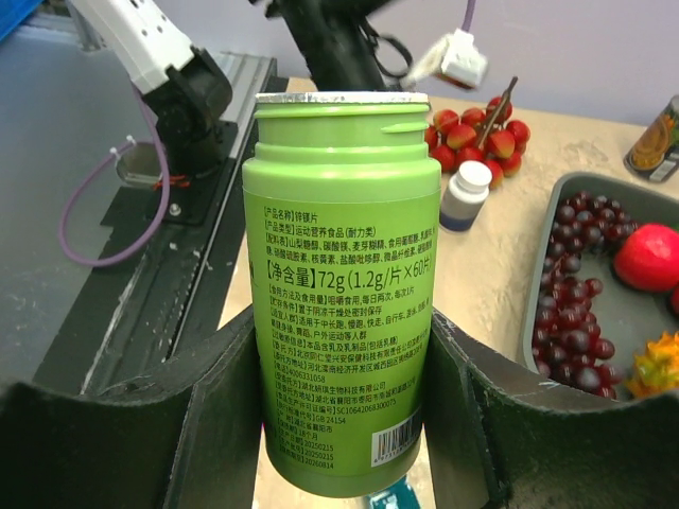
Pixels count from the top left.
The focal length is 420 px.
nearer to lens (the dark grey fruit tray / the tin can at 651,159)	the dark grey fruit tray
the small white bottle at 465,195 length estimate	92 mm
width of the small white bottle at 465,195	48 mm
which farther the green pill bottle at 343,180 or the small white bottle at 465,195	the small white bottle
